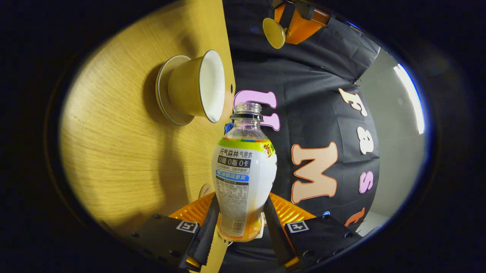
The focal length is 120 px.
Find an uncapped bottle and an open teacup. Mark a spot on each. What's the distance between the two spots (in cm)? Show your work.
Uncapped bottle: at (244, 170), depth ≈ 9.2 cm
Open teacup: at (195, 88), depth ≈ 10.1 cm
Gap in the image plane ≈ 9.6 cm
Depth gap = 10.1 − 9.2 = 0.9 cm
Total distance = √(gap in the image plane² + depth gap²) = √(9.6² + 0.9²) = 9.6 cm
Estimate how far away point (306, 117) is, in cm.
70.8
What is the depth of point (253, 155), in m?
0.09
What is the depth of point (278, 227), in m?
0.07
